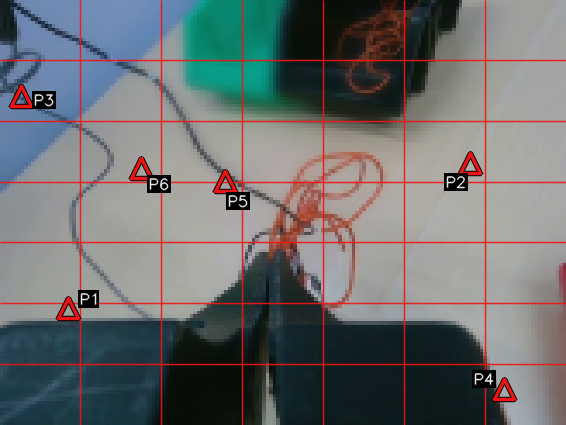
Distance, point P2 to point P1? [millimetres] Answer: 354 mm
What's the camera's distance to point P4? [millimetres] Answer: 176 mm
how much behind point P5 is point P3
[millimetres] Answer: 156 mm
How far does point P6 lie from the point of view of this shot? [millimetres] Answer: 384 mm
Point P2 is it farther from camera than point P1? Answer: no
